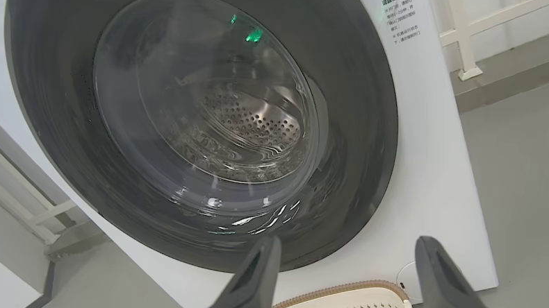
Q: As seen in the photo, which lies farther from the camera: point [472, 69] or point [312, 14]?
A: point [472, 69]
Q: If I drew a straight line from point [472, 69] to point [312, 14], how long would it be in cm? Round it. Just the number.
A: 101
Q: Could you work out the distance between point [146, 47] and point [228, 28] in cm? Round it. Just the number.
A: 11
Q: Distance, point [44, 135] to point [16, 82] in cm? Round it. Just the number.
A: 7
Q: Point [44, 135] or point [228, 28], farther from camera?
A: point [44, 135]
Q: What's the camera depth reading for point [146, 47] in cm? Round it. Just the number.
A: 48
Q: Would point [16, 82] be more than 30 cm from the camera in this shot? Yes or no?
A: yes
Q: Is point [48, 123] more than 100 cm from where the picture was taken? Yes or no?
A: no
